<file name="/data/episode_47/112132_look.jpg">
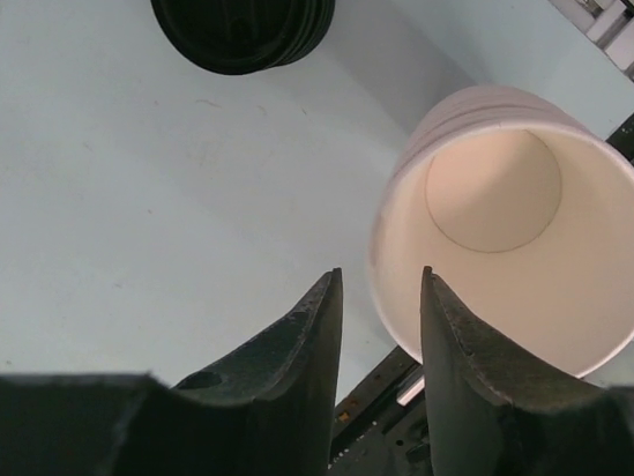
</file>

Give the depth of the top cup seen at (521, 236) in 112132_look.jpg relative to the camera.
8.6 inches

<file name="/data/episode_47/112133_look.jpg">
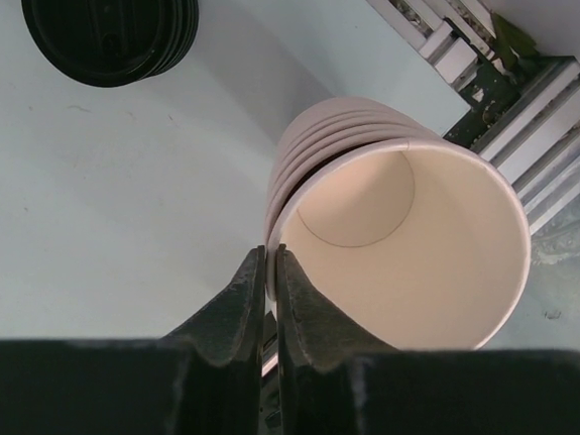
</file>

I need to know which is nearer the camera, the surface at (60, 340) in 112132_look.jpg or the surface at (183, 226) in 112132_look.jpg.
The surface at (183, 226) in 112132_look.jpg

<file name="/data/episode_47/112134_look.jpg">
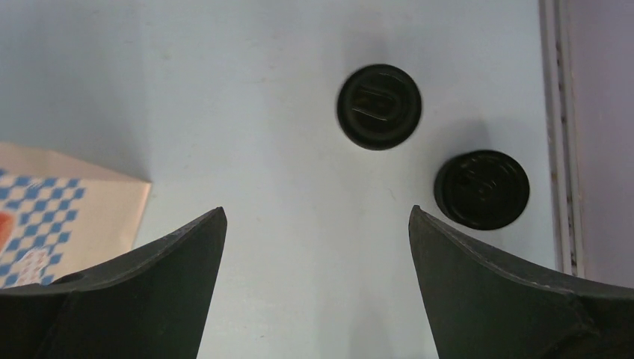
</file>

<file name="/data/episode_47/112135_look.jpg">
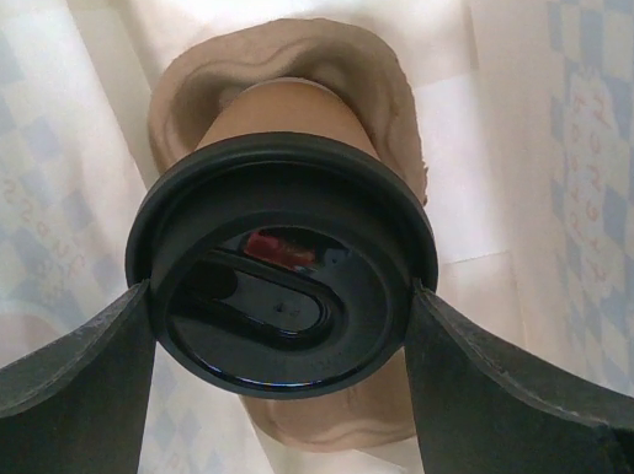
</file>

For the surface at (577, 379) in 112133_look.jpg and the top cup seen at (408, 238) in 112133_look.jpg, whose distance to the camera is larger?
The top cup seen at (408, 238) in 112133_look.jpg

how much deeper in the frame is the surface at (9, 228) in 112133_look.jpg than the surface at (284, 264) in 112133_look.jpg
9.6 inches

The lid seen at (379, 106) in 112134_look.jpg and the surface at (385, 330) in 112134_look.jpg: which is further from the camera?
The surface at (385, 330) in 112134_look.jpg

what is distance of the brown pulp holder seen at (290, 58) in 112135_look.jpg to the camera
8.8 inches

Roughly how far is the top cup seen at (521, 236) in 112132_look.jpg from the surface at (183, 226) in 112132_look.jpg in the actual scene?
11.0 inches

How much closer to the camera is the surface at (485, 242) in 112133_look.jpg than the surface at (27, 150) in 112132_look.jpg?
10.1 inches

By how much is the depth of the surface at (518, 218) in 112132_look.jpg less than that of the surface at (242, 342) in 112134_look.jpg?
8.2 inches

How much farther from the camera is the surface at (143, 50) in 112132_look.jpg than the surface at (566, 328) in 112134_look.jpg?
12.5 inches

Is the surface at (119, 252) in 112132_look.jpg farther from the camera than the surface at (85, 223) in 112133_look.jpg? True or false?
True

